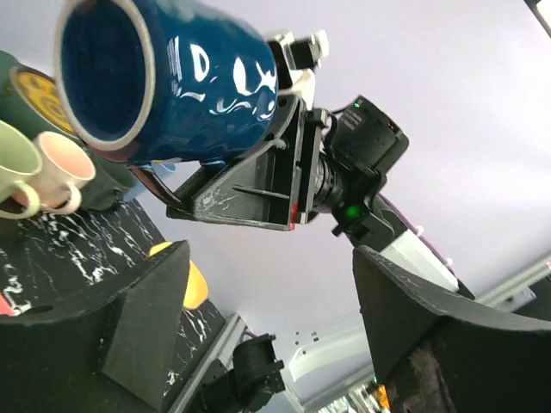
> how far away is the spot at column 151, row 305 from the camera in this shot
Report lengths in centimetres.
10.2 cm
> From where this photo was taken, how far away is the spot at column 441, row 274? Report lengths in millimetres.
428 mm
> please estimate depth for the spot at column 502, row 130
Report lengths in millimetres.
736 mm
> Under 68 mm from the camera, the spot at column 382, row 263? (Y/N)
N
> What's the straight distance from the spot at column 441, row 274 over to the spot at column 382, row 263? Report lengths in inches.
14.3 in
